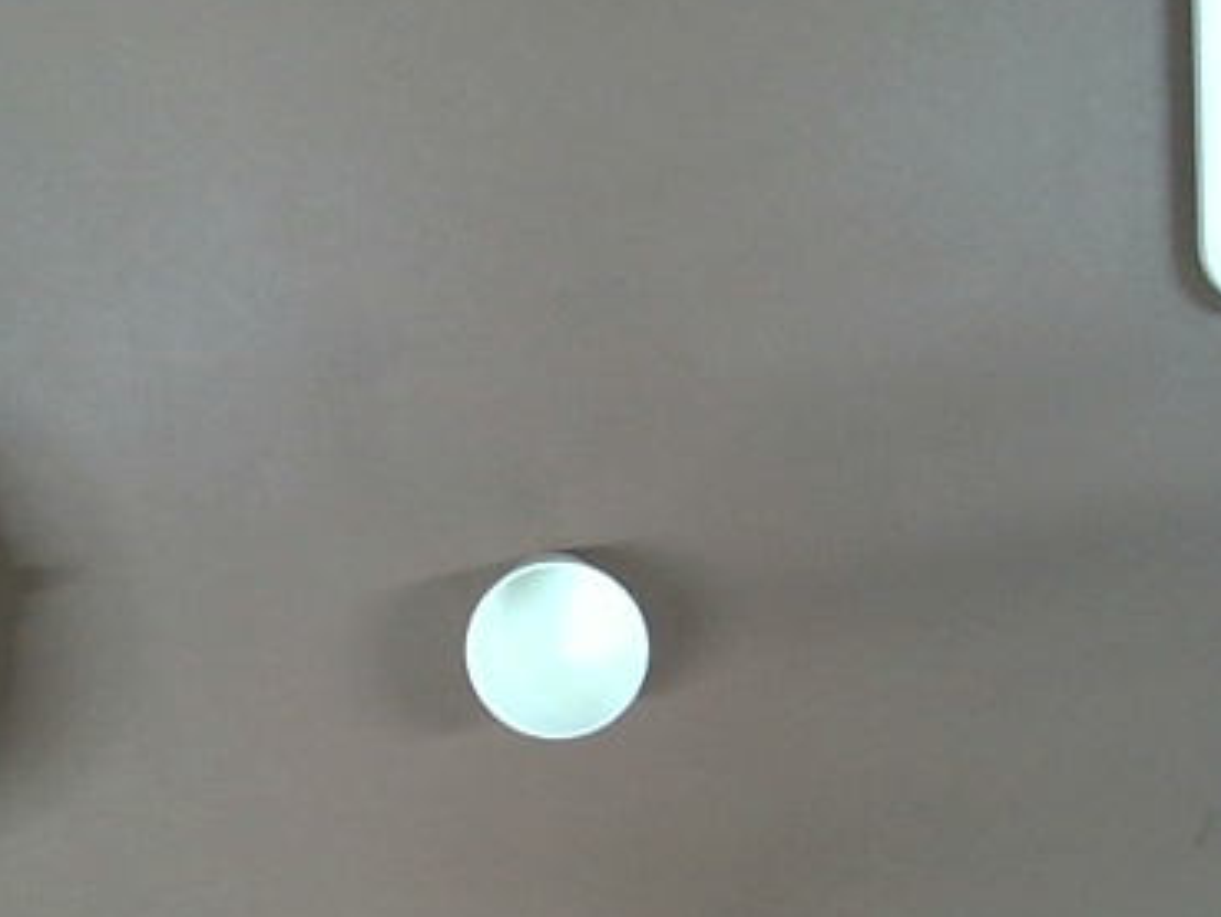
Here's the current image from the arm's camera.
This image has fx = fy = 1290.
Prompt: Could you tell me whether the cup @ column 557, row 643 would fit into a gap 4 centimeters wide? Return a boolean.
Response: False

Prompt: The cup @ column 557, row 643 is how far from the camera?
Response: Approximately 54.6 centimeters

